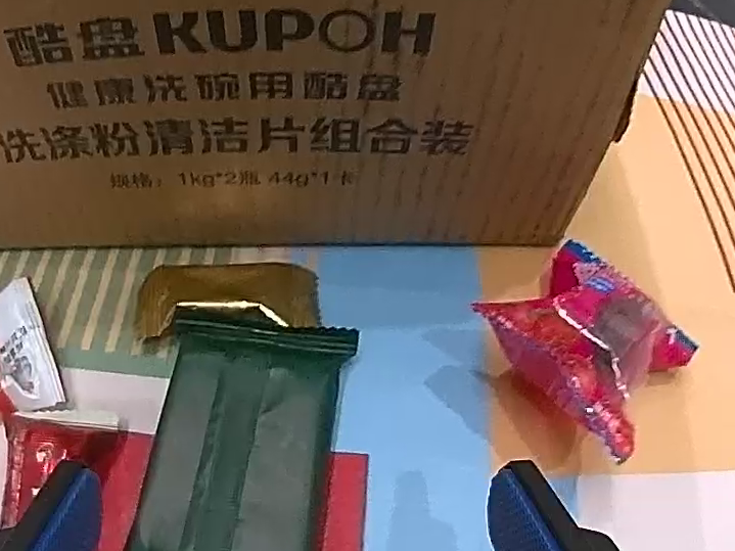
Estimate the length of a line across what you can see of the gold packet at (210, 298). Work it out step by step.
True span ~ 5.7 cm
Edge pixels: (136, 307), (317, 287)
Span in pixels = sqrt((317 - 136)**2 + (307 - 287)**2) = 182 px
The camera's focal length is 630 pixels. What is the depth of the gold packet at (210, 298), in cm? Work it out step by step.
Depth = focal length * true span / span in pixels = 630 * 5.7 / 182 = 19.7 cm
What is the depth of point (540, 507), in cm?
9.8
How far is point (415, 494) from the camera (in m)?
0.164
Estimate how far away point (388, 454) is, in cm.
17.1
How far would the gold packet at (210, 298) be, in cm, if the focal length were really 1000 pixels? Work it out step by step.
Depth = focal length * true span / span in pixels = 1000 * 5.7 / 182 = 31.3 cm
